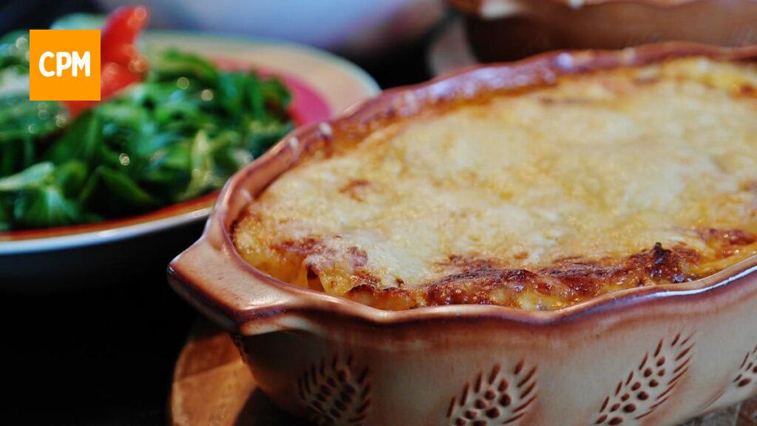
* **camera range to the dish handle near (x=228, y=286) (inches):** 17
* **point-to-point distance the salad leaf near (x=45, y=208)–the dish handle near (x=228, y=286) (inches):** 10
* **proximity winner the spot at (x=579, y=89) vs the spot at (x=386, y=296):** spot at (x=386, y=296)
* **deeper object, the salad leaf near (x=45, y=208) vs the spot at (x=593, y=246):** salad leaf near (x=45, y=208)
* **the spot at (x=520, y=144) to the spot at (x=579, y=89) dist (inches):** 3
* **the spot at (x=520, y=144) depth (from camera) (inches):** 22
